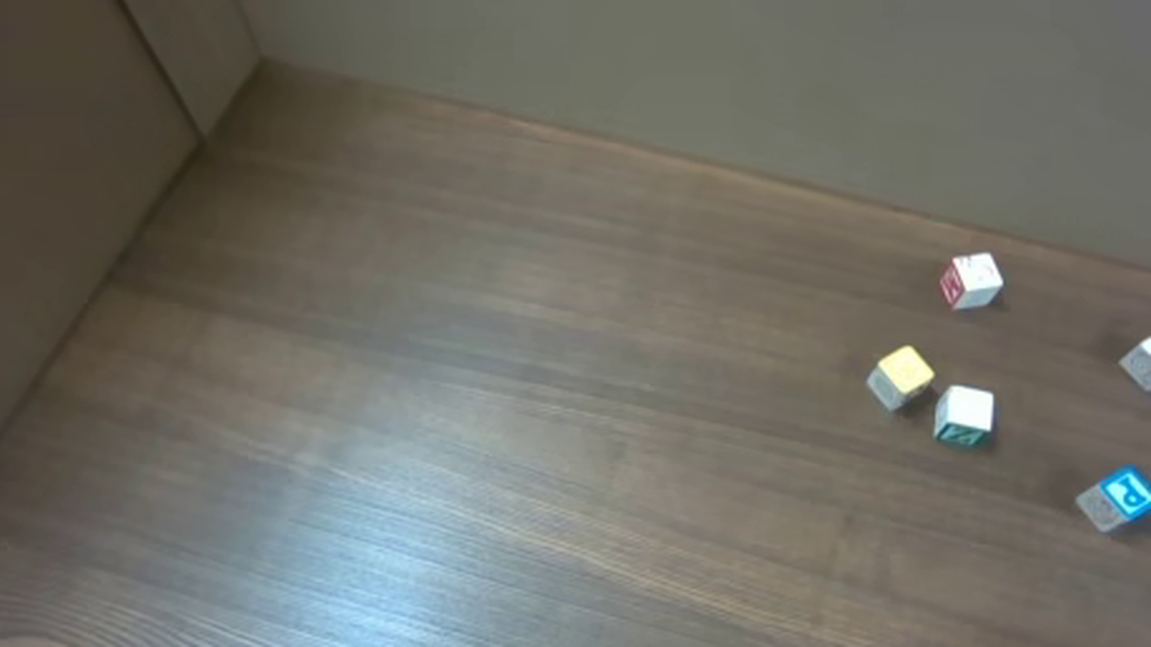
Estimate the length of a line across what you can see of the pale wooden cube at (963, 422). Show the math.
Physical span ~ 4.3 cm
Endpoints: (960, 445), (968, 386)
Apparent span = sqrt((968 - 960)**2 + (445 - 386)**2) = 60 px
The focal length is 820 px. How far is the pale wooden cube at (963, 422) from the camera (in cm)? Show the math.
Distance = focal length * physical span / apparent span = 820 * 4.3 / 60 = 58.8 cm
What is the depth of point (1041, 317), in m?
0.638
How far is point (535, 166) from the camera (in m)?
0.729
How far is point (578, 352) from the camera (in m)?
0.646
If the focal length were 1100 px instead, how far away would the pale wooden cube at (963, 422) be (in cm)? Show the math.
Distance = focal length * physical span / apparent span = 1100 * 4.3 / 60 = 78.8 cm
